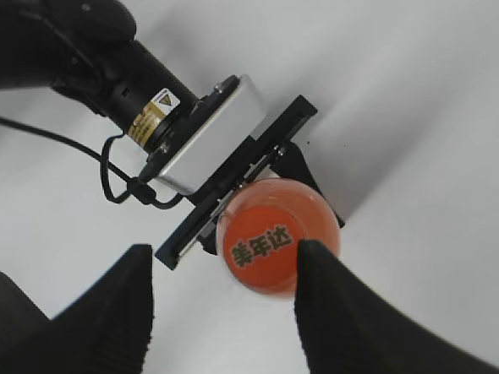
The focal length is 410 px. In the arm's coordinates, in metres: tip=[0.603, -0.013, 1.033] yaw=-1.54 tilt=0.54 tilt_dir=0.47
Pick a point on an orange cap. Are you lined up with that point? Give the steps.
Orange cap: at (258, 245)
Spot straight below the gripper: (255, 256)
Error right in the image ≈ 0.001 m
Error up in the image ≈ 0.005 m
Image right, in the arm's axes = (cos(yaw), sin(yaw)) = (cos(-1.54), sin(-1.54)) = (0.031, -1.000)
Image up, in the arm's axes = (-sin(yaw), cos(yaw)) = (1.000, 0.031)
Move = error right × image right + error up × image up = 0.001 × (0.031, -1.000) + 0.005 × (1.000, 0.031) = (0.005, -0.001) m
Goal = tip + move = (0.603, -0.013) + (0.005, -0.001) = (0.608, -0.014) m
Length of the move = √(0.005² + (-0.001)²) = 0.005 m
Lined up (within 0.02 m)? 0.005 < 0.02, so yes
